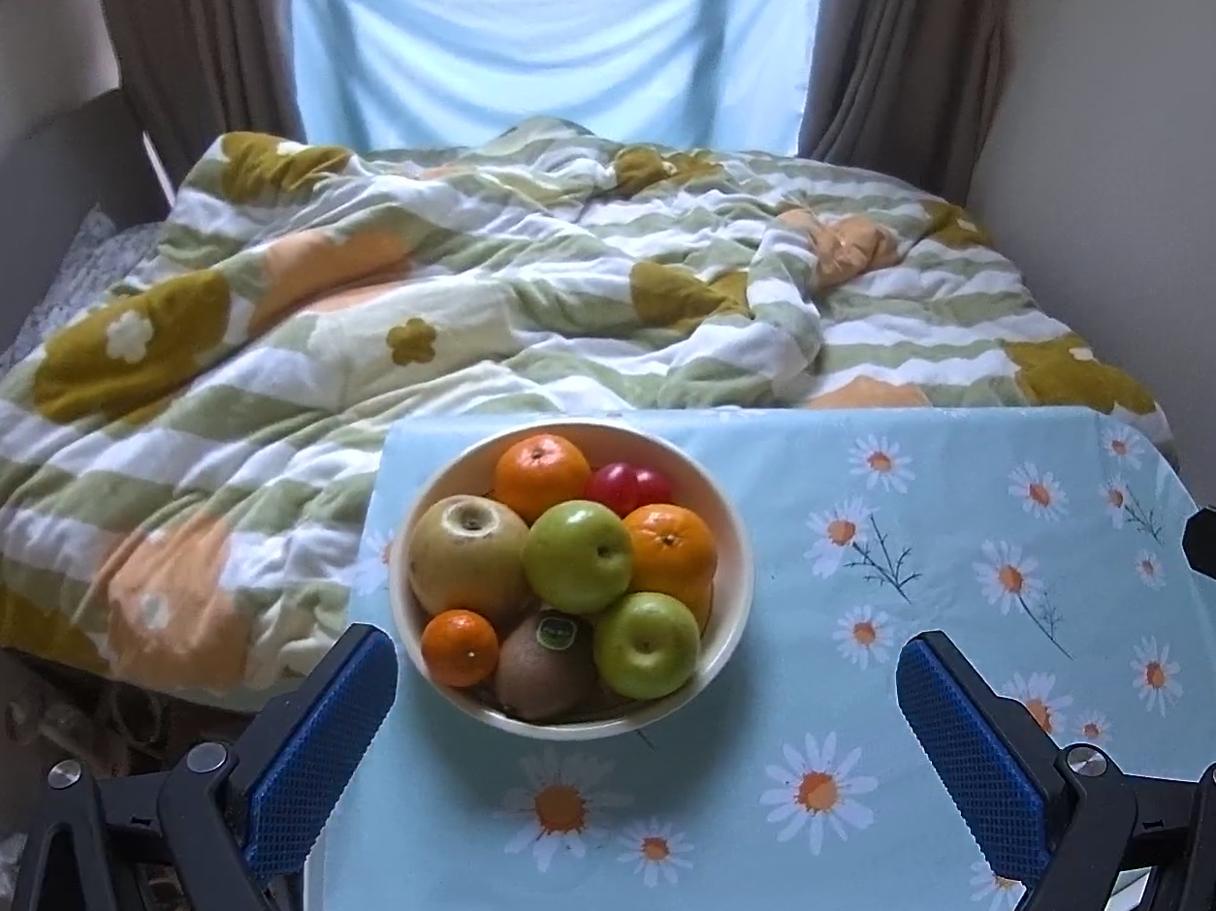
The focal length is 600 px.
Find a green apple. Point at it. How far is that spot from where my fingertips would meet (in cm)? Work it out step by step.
Where the fingertips would meet: pixel (648, 616), depth ≈ 13.1 cm
Green apple: pixel (645, 640), depth ≈ 26.4 cm
Forward = object depth - fingertip depth = 26.4 - 13.1 = 13.3 cm
Right of the fingertips ≈ -0.2 cm
Down from the fingertips ≈ 4.7 cm
Total distance = √(forward² + right² + down²) = √(13.3² + (-0.2)² + 4.7²) = 14.1 cm
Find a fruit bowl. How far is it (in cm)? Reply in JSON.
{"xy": [602, 439], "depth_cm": 37.9}
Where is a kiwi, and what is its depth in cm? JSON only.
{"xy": [548, 657], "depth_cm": 26.7}
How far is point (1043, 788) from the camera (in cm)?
6.0
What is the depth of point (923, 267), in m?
0.957
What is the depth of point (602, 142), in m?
1.151
